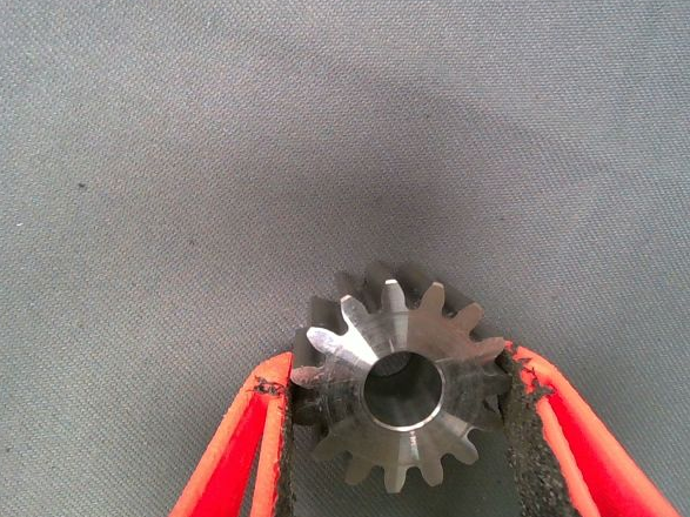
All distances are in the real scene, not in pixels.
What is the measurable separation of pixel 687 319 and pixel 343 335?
91mm

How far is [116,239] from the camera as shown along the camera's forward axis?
0.314ft

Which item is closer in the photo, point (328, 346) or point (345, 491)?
point (328, 346)

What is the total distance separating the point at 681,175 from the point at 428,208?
0.207 feet

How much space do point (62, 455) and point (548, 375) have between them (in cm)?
10.3

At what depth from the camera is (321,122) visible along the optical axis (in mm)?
96

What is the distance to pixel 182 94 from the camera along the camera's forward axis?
9.3cm

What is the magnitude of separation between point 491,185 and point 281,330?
58 mm

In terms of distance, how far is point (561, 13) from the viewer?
0.318 feet

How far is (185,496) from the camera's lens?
6.4cm

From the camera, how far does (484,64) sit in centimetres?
9.7

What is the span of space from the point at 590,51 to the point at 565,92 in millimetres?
11

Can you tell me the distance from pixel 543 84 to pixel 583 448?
0.07 m

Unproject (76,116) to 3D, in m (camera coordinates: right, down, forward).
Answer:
(-0.054, -0.029, 0.092)

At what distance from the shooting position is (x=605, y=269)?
4.18 inches

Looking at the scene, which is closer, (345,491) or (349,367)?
(349,367)

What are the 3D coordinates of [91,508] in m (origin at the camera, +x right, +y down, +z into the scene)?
(-0.057, 0.056, 0.104)

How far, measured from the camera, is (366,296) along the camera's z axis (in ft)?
0.30

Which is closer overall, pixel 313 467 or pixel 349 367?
pixel 349 367

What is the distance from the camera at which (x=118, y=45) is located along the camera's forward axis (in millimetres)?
90

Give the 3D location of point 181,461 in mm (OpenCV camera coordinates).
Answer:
(-37, 46, 104)
